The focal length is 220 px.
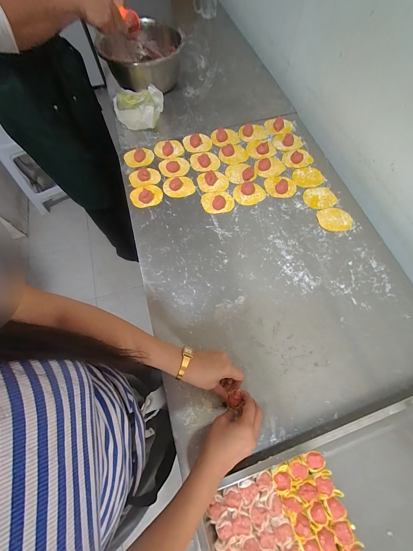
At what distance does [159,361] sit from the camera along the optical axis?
1.202ft

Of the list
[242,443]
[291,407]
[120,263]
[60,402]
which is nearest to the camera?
[60,402]

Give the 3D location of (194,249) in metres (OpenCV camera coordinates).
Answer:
(-0.030, -0.065, 0.565)

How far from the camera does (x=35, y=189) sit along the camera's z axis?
148.1 cm

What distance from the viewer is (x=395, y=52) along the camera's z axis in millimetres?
480

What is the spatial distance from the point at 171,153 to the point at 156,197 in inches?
6.46

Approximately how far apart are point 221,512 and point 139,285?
114.4cm

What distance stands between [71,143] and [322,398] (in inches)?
43.23

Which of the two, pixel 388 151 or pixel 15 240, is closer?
pixel 388 151

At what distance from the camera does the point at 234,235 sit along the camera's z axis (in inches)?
22.88

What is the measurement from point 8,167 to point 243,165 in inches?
57.74

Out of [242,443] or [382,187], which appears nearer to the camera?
[242,443]

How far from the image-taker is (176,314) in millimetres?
504

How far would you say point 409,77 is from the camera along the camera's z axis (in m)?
0.47

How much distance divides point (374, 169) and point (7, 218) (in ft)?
6.32

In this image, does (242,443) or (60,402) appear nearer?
(60,402)

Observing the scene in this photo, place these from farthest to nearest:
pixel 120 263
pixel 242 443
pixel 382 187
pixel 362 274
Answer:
pixel 120 263 → pixel 382 187 → pixel 362 274 → pixel 242 443

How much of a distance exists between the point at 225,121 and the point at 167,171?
31.2 cm

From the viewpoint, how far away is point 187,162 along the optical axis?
2.189 ft

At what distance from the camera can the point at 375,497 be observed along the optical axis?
1.263 ft

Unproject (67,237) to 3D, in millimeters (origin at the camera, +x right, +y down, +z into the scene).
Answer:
(-989, -270, 1595)

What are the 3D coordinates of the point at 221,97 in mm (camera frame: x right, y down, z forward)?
(55, -626, 790)

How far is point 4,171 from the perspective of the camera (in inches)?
53.57
